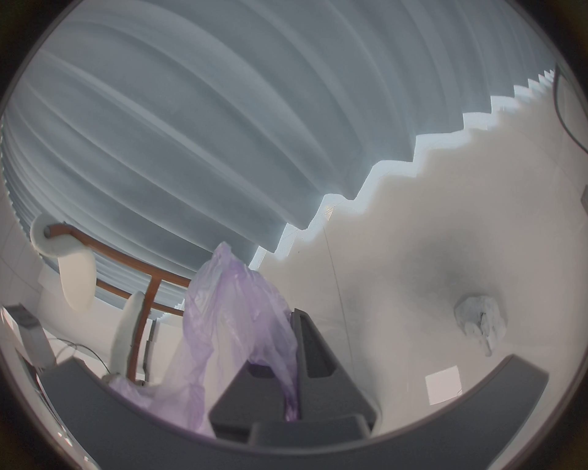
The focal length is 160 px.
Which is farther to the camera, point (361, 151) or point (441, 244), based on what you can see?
point (361, 151)

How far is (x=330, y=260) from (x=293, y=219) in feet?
0.617

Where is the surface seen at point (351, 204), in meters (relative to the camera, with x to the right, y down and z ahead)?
(0.198, -0.106, 0.523)

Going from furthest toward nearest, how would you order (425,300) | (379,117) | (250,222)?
(250,222)
(379,117)
(425,300)

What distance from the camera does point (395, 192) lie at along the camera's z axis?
42.4cm

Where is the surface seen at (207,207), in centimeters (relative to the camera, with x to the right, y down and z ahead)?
(-28.4, -9.2, 47.9)

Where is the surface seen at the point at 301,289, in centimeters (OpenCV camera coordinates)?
(2.5, 17.1, 48.8)

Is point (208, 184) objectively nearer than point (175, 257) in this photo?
Yes

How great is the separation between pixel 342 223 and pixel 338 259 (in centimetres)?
12.5

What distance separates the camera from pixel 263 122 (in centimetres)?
36.3

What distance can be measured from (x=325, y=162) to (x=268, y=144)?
0.175 metres

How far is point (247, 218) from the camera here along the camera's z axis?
58.3cm

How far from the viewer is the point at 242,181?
40.7 cm

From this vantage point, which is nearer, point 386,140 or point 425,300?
point 425,300

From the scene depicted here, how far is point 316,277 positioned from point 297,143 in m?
0.382

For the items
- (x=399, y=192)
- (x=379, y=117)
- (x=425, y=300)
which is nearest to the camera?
(x=425, y=300)

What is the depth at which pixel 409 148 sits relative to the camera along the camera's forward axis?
0.361 meters

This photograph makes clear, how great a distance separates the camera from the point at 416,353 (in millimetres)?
219

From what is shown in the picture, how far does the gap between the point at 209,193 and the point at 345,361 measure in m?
0.616

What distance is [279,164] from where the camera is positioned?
0.456 metres

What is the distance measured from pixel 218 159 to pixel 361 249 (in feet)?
1.454

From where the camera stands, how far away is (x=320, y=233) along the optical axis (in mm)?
554

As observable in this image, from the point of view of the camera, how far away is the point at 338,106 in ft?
1.107
